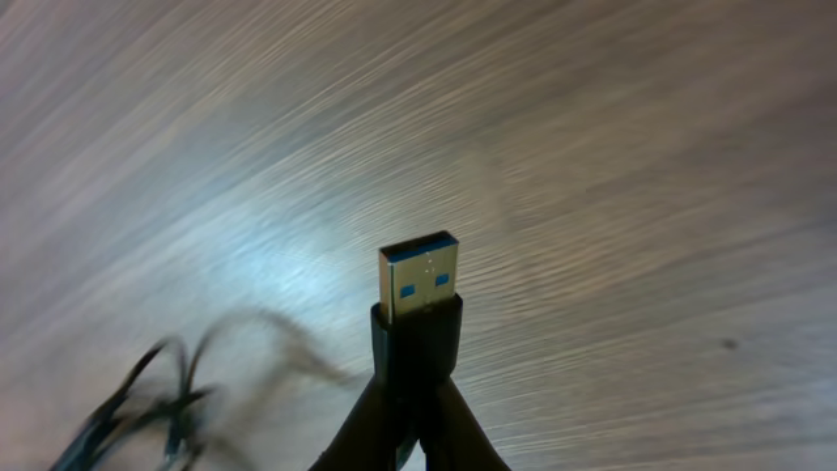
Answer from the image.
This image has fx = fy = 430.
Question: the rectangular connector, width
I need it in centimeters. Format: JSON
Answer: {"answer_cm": 1.4}

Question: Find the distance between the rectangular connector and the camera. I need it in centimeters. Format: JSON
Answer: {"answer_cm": 7.3}

